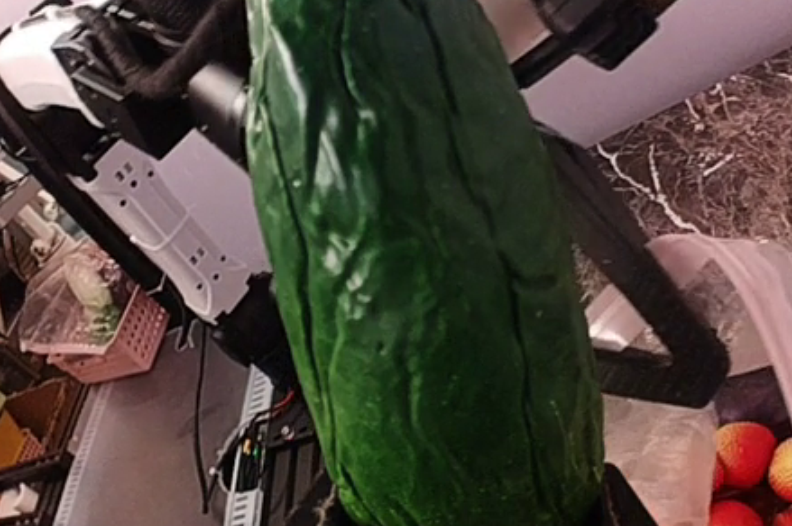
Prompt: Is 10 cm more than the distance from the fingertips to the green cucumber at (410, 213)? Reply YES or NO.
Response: YES

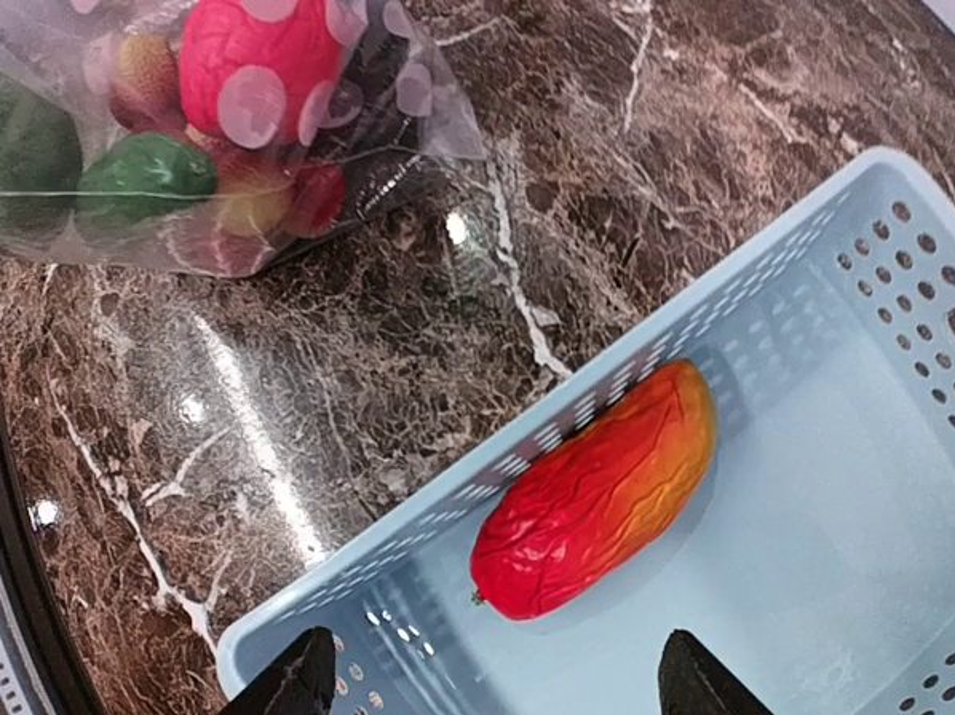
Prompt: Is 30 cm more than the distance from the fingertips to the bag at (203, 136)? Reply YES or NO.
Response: YES

